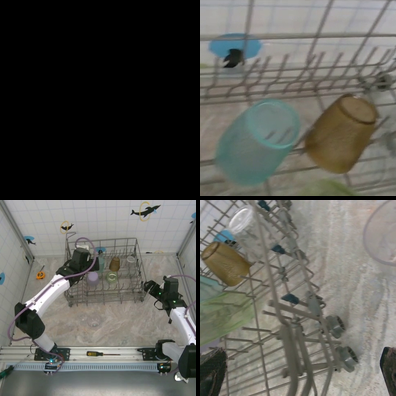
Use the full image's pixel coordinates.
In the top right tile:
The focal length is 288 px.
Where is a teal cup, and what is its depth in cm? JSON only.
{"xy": [256, 140], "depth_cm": 26.6}
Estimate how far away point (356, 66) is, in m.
0.512
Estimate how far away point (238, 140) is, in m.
0.287
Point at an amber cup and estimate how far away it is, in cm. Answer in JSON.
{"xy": [341, 132], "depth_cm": 32.1}
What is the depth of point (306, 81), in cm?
49.2
